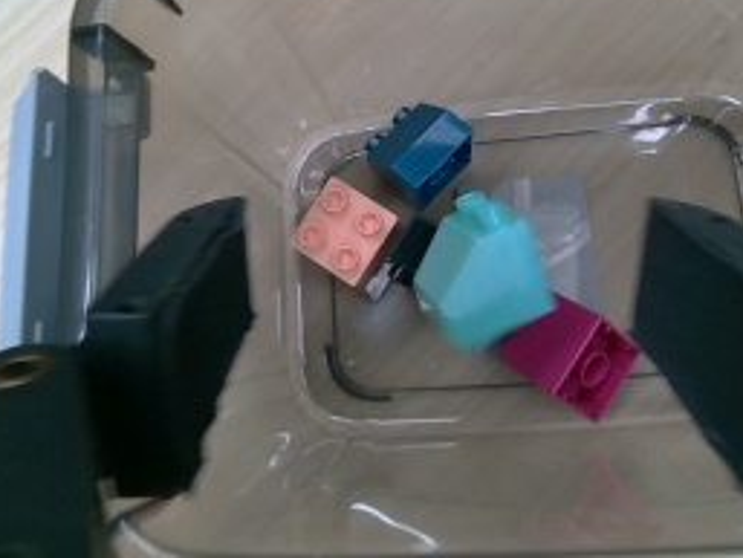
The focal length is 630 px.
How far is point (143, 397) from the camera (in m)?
0.071
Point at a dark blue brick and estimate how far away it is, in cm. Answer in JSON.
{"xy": [423, 154], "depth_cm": 23.3}
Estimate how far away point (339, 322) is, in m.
0.256
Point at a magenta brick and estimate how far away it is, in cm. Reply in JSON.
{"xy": [573, 354], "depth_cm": 20.8}
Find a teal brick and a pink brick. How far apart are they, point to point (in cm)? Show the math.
Teal brick: at (484, 270), depth ≈ 21.2 cm
Pink brick: at (351, 226), depth ≈ 24.0 cm
Difference across the image ≈ 4.9 cm
Depth difference = 24.0 − 21.2 = 2.8 cm
Total distance = √(difference across the image² + depth difference²) = √(4.9² + 2.8²) = 5.6 cm
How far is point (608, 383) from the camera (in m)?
0.216
